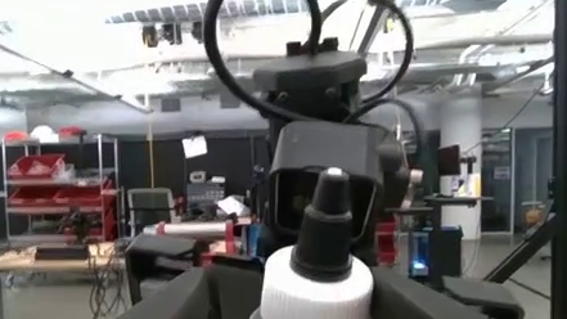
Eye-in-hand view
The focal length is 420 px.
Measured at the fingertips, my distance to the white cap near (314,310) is 1.5 cm.
